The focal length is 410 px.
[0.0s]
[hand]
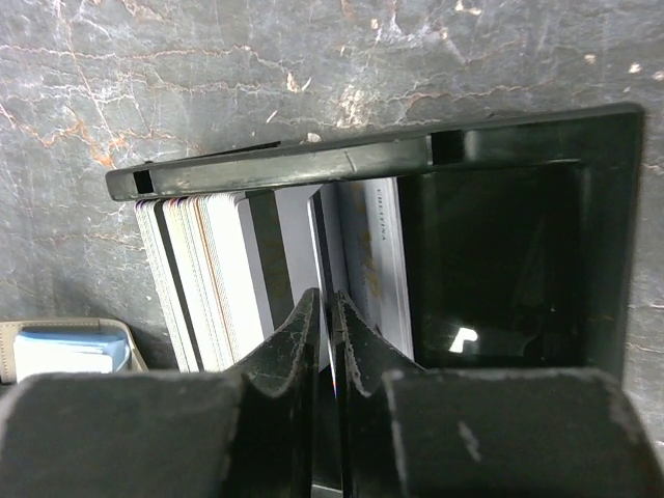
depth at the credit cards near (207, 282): 0.14 meters
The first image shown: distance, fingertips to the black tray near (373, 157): 0.07 meters
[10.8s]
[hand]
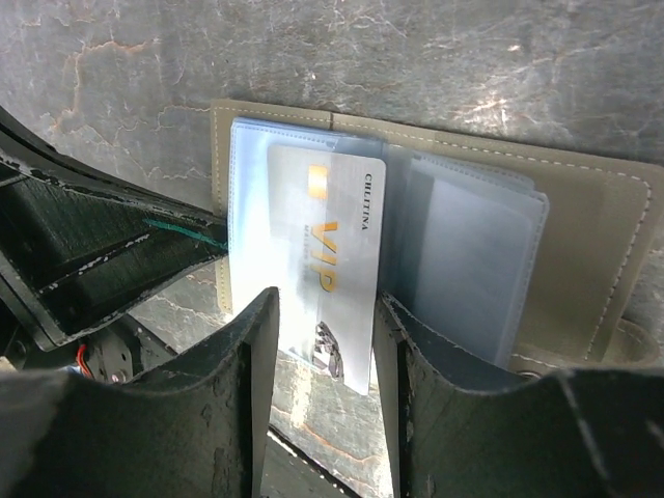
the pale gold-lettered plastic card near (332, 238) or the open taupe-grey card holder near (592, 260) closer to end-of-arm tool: The pale gold-lettered plastic card
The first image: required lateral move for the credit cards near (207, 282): Left
